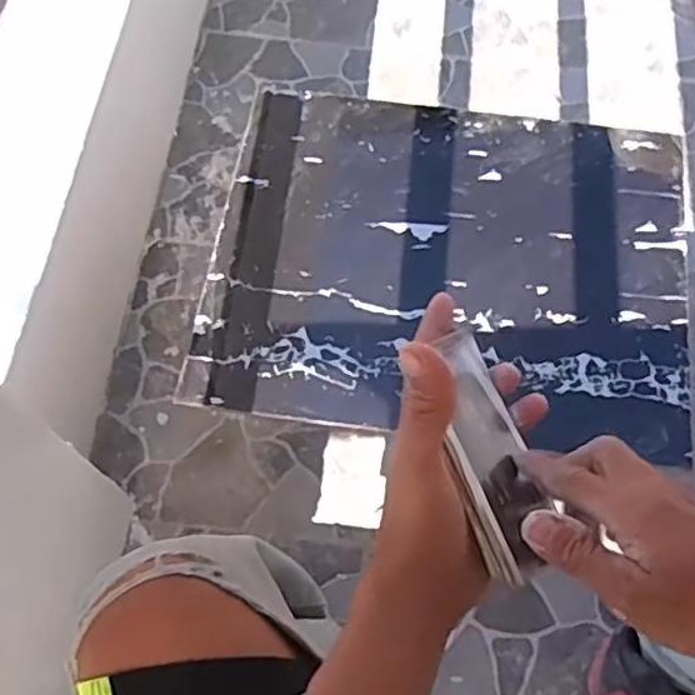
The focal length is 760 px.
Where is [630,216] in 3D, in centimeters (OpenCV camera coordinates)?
(32.4, -14.9, 85.1)

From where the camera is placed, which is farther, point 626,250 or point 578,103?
point 578,103

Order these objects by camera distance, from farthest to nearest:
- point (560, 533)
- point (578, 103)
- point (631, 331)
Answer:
point (578, 103) > point (631, 331) > point (560, 533)

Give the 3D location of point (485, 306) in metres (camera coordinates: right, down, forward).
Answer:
(0.151, -0.044, 0.818)

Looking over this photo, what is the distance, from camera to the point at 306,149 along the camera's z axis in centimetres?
91.3

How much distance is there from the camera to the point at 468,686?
0.821 m

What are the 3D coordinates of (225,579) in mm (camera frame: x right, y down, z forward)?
(-68, 130, 426)

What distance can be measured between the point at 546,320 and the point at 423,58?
592 millimetres

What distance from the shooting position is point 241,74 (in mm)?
1201

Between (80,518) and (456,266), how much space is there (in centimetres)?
46.8

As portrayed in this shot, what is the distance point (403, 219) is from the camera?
2.852 feet

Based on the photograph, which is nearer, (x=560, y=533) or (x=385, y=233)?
(x=560, y=533)

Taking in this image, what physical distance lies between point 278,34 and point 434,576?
1.073 meters

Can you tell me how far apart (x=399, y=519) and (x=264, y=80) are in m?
0.982

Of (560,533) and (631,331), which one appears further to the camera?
(631,331)

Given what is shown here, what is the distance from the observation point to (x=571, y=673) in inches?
32.01

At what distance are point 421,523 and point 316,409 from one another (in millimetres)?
425

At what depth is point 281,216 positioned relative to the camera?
0.875 m

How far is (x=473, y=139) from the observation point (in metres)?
0.912

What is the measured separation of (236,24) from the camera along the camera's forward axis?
1242mm

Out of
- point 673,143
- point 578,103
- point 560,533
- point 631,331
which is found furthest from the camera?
point 578,103

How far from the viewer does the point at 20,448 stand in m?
0.673

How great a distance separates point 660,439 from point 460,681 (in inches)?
13.74
